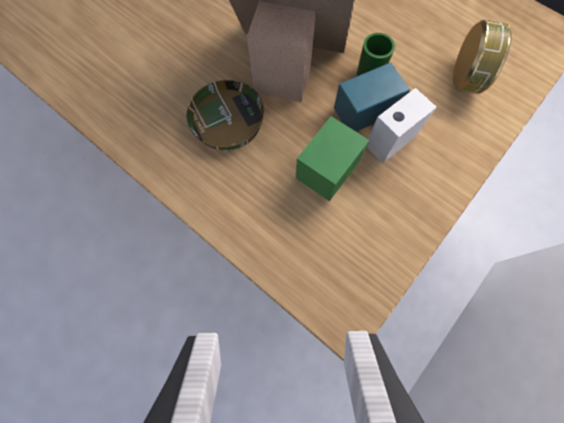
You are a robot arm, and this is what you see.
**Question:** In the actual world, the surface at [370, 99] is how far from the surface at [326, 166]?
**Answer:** 0.11 meters

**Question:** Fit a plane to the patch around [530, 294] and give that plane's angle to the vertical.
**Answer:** 0 deg

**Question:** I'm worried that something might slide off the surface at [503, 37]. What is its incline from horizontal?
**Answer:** 7 deg

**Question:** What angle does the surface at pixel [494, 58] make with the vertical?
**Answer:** 48 deg

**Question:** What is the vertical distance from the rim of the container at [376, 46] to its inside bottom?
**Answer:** 0.05 meters

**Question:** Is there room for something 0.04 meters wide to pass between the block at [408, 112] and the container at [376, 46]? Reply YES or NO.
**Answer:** YES

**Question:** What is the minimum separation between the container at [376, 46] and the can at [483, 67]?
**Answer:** 0.09 meters

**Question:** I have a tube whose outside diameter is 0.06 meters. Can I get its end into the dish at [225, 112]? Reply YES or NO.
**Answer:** YES

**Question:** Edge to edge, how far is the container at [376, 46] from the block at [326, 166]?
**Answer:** 0.10 meters

